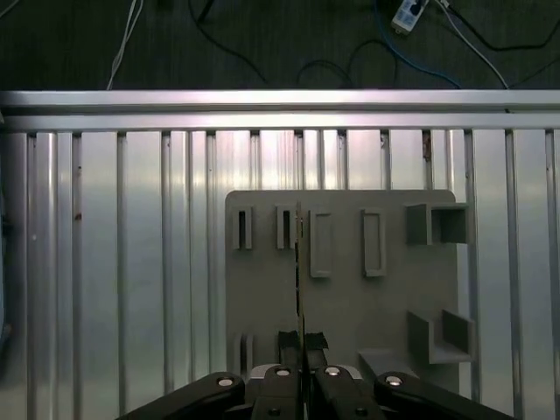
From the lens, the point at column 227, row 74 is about 116.2 centimeters away.
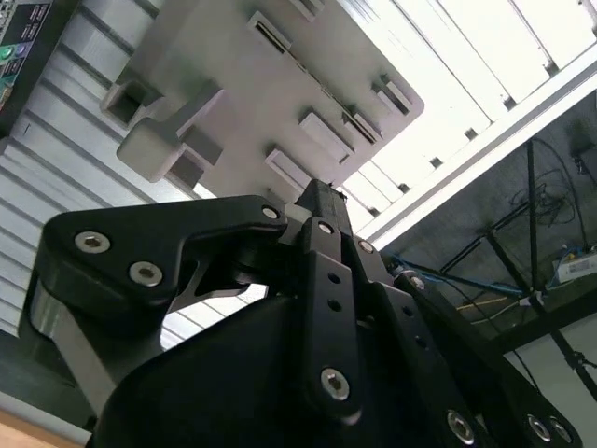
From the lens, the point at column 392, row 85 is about 29.7 centimeters away.
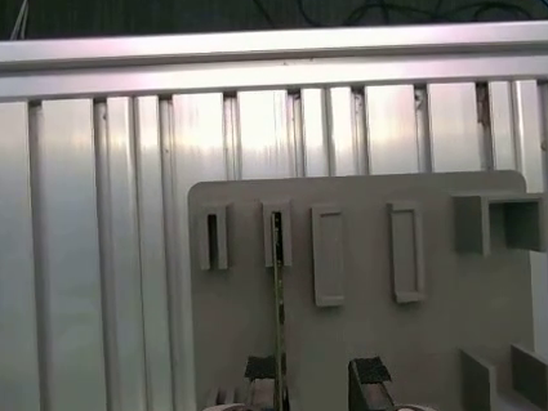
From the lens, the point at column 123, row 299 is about 31.5 centimeters away.
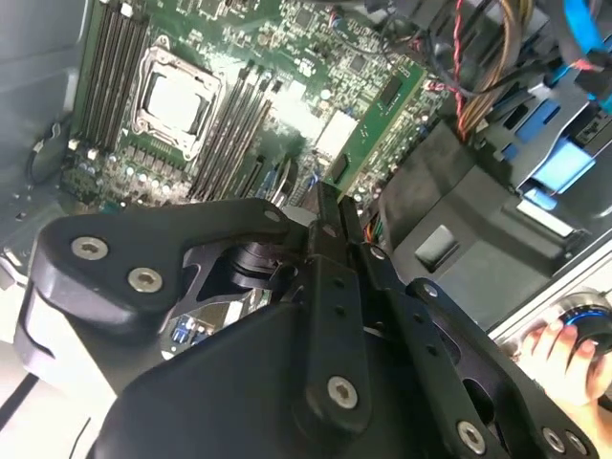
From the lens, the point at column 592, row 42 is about 17.6 centimeters away.
